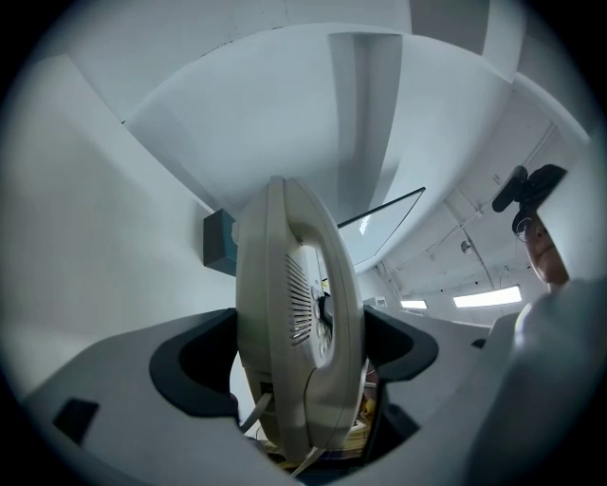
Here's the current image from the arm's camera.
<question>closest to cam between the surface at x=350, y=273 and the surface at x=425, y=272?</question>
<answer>The surface at x=350, y=273</answer>
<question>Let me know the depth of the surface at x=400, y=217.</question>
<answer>82.0 cm</answer>
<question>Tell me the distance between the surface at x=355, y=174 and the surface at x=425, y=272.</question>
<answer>291.5 cm</answer>
